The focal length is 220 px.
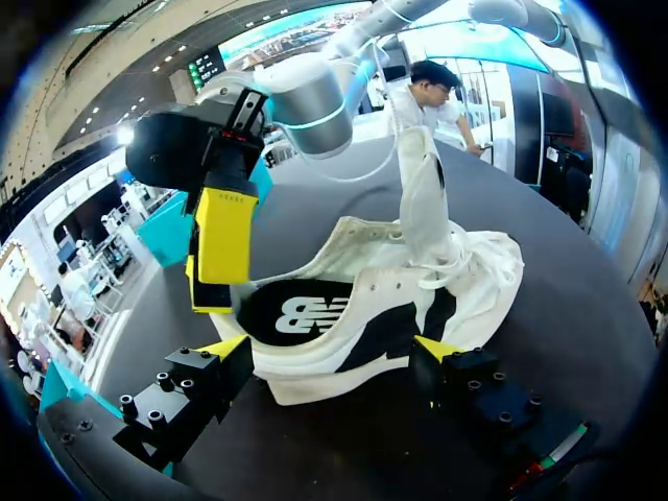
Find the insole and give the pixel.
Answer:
[293,314]

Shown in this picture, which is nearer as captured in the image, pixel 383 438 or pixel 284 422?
pixel 383 438

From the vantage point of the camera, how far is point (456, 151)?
54.9 centimetres

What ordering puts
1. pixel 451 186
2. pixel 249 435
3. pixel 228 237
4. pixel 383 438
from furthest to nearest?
1. pixel 451 186
2. pixel 249 435
3. pixel 383 438
4. pixel 228 237

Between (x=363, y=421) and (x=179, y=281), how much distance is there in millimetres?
460

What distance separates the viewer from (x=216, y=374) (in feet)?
0.206

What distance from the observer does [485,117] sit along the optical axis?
1.647 meters

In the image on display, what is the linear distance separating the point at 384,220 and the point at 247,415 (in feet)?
1.107

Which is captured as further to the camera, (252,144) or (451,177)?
(451,177)

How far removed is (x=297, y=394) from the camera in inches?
6.38

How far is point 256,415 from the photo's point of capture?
164 mm

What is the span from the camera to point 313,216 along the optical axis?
44.1 centimetres

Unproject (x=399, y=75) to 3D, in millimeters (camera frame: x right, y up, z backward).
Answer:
(1687, 4513, -3972)

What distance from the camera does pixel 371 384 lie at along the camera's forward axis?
0.548ft

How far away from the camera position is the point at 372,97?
2919 mm

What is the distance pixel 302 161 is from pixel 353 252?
83.6 centimetres

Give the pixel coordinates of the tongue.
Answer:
(418,199)

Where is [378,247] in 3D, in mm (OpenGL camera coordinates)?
(34, 6, -161)

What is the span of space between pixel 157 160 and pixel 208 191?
0.289 ft
